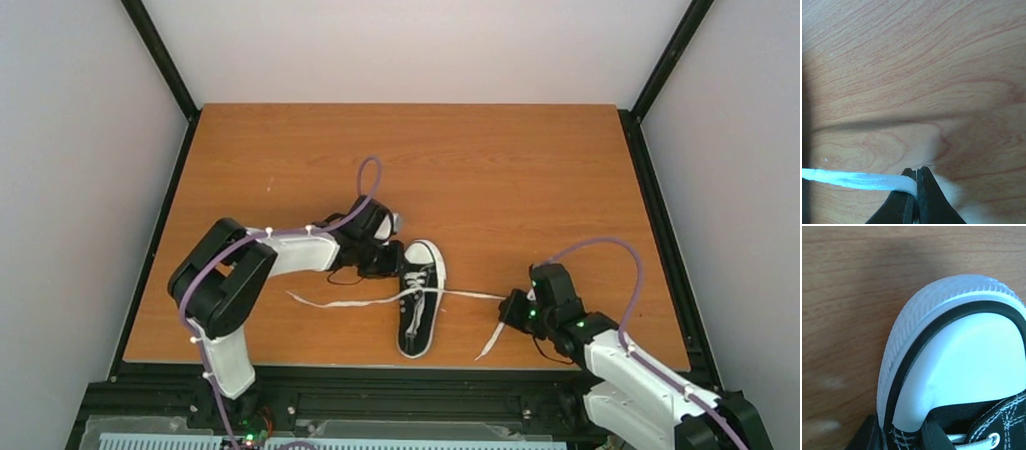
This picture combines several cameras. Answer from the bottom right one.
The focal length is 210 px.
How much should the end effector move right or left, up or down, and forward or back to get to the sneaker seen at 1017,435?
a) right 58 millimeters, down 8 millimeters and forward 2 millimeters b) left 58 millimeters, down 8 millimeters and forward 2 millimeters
a)
